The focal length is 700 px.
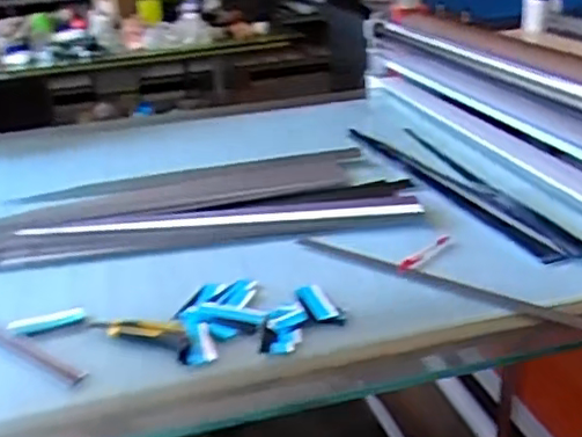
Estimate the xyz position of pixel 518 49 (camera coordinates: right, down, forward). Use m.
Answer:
(0.571, -0.423, 1.749)

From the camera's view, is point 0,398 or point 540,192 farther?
point 540,192

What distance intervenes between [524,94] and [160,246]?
0.925 m

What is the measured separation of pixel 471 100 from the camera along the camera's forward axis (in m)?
1.881

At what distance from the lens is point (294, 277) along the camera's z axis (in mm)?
1089

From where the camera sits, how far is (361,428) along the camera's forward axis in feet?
5.858

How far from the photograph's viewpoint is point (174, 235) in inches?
50.33

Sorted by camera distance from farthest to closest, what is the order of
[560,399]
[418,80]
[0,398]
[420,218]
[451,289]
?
[418,80], [560,399], [420,218], [451,289], [0,398]

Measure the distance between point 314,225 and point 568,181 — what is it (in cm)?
51.9

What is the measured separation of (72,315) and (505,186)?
89.3cm

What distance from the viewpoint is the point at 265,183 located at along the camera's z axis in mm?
1500

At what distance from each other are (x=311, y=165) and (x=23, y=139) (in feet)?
3.049

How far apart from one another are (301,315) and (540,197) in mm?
634

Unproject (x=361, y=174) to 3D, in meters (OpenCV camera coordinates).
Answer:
(0.156, -0.097, 1.539)

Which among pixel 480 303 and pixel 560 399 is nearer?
pixel 480 303

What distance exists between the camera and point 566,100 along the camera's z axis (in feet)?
4.616

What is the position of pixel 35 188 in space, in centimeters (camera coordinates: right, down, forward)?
(-77.1, -9.1, 209.6)

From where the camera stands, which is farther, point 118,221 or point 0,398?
point 118,221

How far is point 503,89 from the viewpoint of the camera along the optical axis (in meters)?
1.716

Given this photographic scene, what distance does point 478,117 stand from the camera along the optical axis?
1.824m

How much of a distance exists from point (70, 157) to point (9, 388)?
126.9 cm

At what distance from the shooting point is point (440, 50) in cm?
209.0

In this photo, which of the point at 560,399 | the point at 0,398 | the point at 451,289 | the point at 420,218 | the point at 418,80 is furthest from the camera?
the point at 418,80
